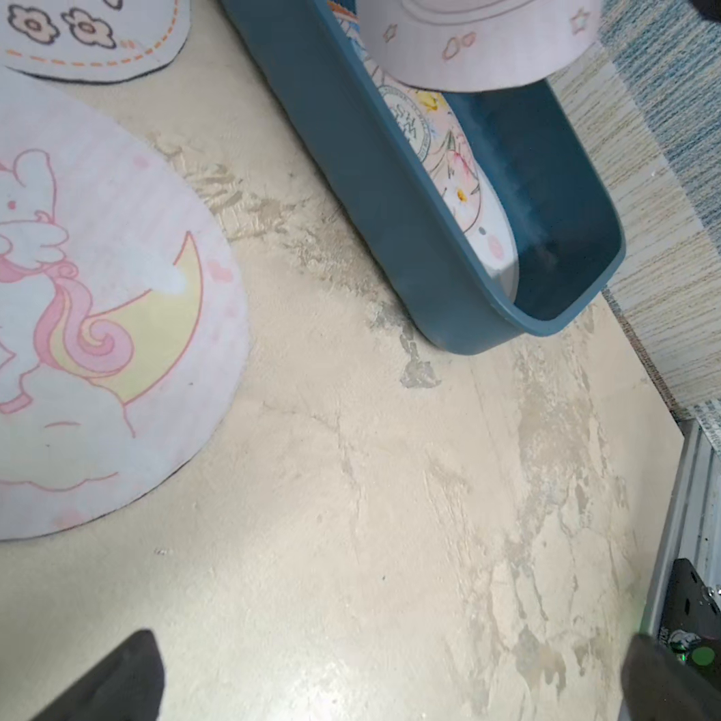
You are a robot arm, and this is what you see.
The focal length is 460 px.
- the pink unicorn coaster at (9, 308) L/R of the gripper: Left
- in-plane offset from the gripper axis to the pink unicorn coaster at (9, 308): Left: 0.139m, up: 0.042m
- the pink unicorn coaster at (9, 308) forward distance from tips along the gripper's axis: 0.095m
